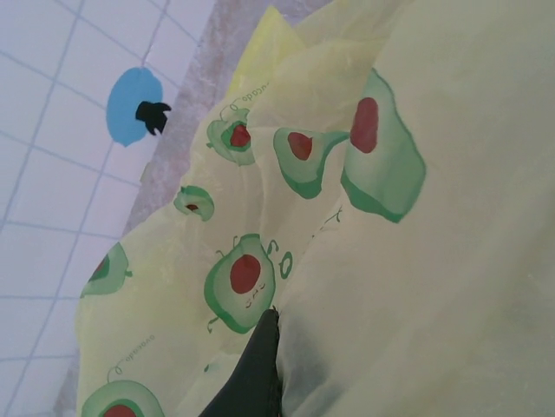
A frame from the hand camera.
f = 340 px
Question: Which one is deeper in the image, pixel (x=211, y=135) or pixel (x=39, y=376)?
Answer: Pixel (x=39, y=376).

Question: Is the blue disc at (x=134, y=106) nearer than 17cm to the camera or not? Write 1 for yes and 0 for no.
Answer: 0

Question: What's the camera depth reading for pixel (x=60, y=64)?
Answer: 31.8cm.

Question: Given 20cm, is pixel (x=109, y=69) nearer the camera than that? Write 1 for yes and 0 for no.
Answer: 0

